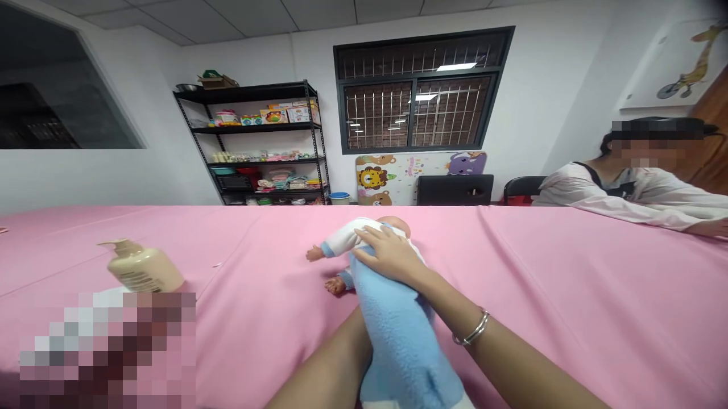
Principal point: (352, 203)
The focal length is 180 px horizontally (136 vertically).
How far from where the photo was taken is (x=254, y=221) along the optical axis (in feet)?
2.428

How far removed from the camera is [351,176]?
2296 millimetres

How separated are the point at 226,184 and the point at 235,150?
62.0 centimetres

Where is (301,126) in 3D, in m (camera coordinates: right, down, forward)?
(-0.552, -1.117, 1.975)

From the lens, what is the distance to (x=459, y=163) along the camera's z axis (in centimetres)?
234.1

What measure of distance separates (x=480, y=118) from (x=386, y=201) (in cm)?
166.9

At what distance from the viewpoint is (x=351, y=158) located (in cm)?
223.4

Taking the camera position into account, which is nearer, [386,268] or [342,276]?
[386,268]

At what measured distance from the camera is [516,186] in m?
1.320

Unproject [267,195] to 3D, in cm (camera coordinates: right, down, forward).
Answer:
(-122.7, -16.6, 263.8)

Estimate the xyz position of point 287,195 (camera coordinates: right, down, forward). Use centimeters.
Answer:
(-87.4, -15.0, 246.3)

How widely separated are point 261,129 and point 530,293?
99.43 inches

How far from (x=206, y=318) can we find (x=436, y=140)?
301.1cm

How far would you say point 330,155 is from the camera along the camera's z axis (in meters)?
2.255

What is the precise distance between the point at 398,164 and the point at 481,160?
3.607 ft

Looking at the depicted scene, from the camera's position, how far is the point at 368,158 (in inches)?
86.99

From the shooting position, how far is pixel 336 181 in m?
2.412

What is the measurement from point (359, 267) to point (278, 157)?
224.8 cm

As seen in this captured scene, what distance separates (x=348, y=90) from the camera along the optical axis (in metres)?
2.011
